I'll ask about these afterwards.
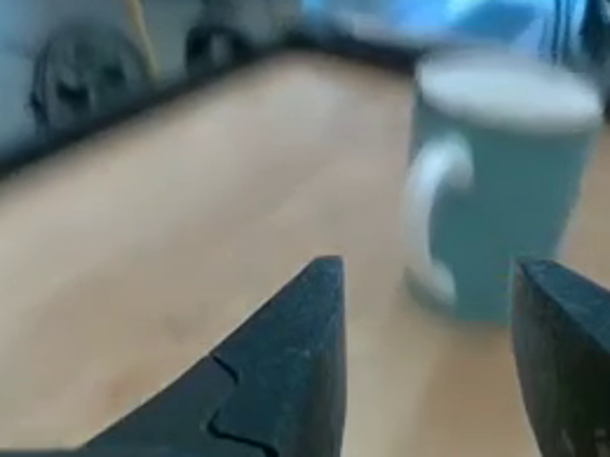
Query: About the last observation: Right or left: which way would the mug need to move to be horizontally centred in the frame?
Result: left
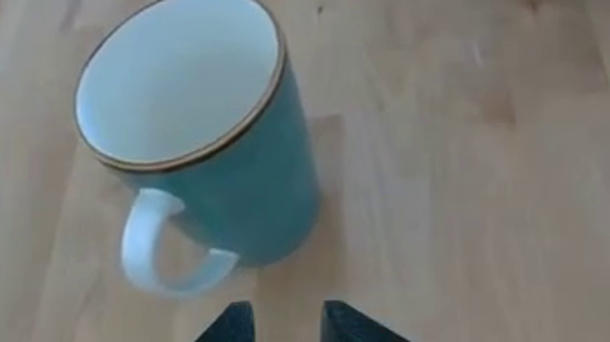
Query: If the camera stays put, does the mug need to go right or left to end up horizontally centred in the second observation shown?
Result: right
